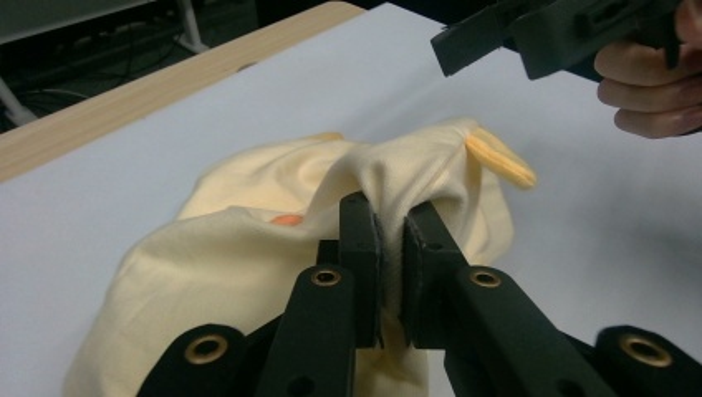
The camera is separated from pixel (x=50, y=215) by 25.8 centimetres.
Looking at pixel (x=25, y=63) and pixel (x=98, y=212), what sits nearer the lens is pixel (x=98, y=212).
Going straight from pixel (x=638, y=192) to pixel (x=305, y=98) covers 32.1 centimetres.
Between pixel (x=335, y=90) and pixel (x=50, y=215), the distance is 27.0 centimetres.
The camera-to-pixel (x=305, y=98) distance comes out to 37.1 centimetres.
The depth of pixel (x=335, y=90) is 38.5 centimetres.
